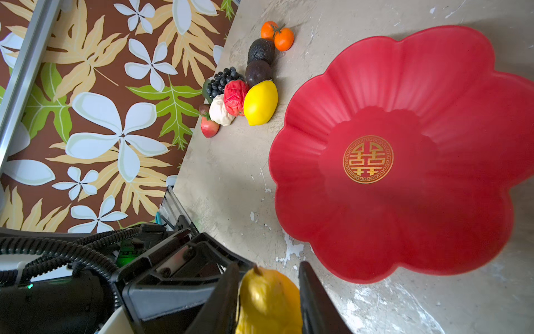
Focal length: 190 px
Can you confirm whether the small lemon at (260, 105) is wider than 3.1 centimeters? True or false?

true

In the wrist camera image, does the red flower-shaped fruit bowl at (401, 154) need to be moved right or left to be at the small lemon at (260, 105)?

left

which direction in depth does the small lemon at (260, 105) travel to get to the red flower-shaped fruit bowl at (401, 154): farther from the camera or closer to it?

closer

